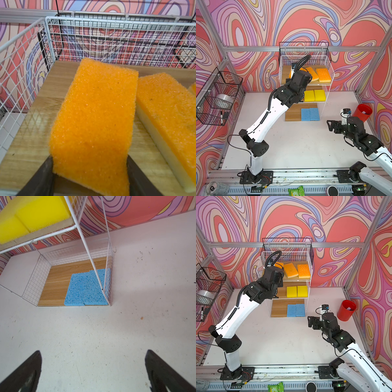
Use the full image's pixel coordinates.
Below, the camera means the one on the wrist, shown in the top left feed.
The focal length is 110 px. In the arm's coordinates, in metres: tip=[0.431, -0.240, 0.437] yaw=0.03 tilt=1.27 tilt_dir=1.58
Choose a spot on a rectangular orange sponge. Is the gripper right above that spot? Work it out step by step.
Rectangular orange sponge: pixel (93, 110)
Going straight down, the gripper lands at: (87, 159)
Error right in the image ≈ 0.004 m
Error up in the image ≈ 0.026 m
Image right, in the arm's axes = (cos(yaw), sin(yaw)) = (cos(0.03), sin(0.03)) = (1.000, 0.030)
Image up, in the arm's axes = (-sin(yaw), cos(yaw)) = (-0.030, 1.000)
Move = error right × image right + error up × image up = 0.004 × (1.000, 0.030) + 0.026 × (-0.030, 1.000) = (0.003, 0.026) m
New position = tip + move = (0.431, -0.240) + (0.003, 0.026) = (0.434, -0.214) m
Distance to move = √(0.003² + 0.026²) = 0.026 m
Lined up (within 0.02 m)? 0.026 ≥ 0.02, so no
